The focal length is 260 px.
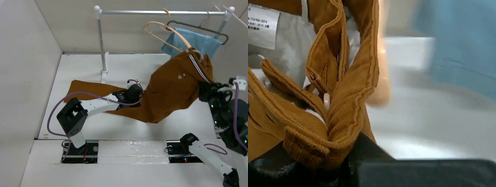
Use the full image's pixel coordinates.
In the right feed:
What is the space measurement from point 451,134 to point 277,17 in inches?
19.30

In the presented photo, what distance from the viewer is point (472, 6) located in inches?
14.68

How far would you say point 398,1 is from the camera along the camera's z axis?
26.61 inches

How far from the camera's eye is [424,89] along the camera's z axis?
64.6 centimetres

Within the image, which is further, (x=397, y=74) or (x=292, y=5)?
(x=397, y=74)

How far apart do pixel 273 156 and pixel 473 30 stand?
37.5cm

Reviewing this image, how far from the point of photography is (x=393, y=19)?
727 mm

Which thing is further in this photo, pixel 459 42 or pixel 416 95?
pixel 416 95

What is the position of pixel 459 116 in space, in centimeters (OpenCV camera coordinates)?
(19.2, 4.9, 60.2)

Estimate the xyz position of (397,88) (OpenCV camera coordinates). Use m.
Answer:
(0.062, -0.014, 0.654)

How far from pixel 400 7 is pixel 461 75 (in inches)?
12.98

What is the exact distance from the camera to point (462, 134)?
578 mm

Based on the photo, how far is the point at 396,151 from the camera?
56.5 centimetres

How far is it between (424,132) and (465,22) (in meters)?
0.273

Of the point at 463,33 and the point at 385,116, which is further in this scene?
the point at 385,116

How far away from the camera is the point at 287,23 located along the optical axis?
0.572 ft

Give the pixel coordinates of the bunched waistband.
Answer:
(347, 70)

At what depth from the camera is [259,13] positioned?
0.550 feet
